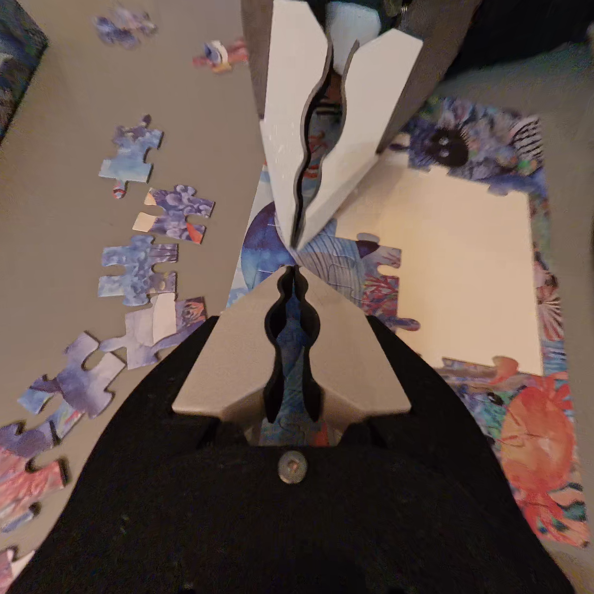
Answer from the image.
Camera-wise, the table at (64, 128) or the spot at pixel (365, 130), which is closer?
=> the spot at pixel (365, 130)
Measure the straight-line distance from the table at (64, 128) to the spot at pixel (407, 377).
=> about 11.0 inches
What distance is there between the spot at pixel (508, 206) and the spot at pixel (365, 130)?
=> about 5.8 inches
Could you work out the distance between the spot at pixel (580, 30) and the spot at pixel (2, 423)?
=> about 20.2 inches
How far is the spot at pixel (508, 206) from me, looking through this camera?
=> about 7.4 inches
